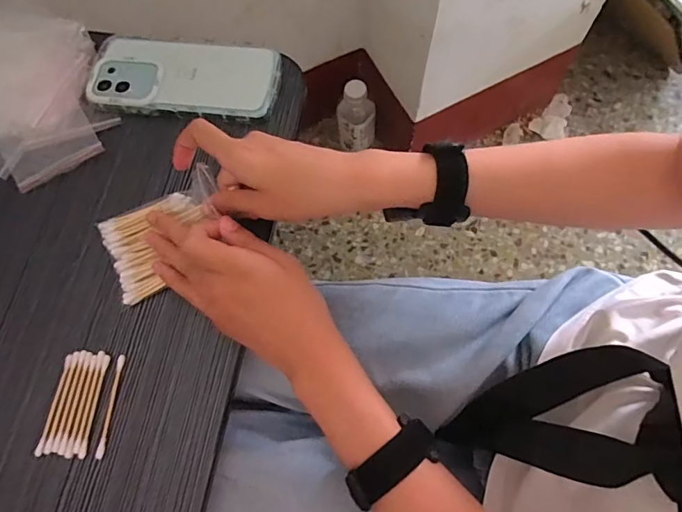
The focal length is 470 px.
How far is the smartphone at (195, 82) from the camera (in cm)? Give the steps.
Edge pixels: (90, 71), (277, 86)
Physical size across the view ≈ 16.9 cm
Apparent size = √((277 − 90)² + (86 − 71)²) = 188 px
Distance from the camera = focal length × physical size / apparent size = 470 × 16.9 / 188 = 42.2 cm
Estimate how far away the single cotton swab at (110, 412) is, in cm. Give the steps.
Edge pixels: (123, 354), (98, 460)
Physical size across the view ≈ 7.8 cm
Apparent size = √((123 − 98)² + (460 − 354)²) = 109 px
Distance from the camera = focal length × physical size / apparent size = 470 × 7.8 / 109 = 33.6 cm
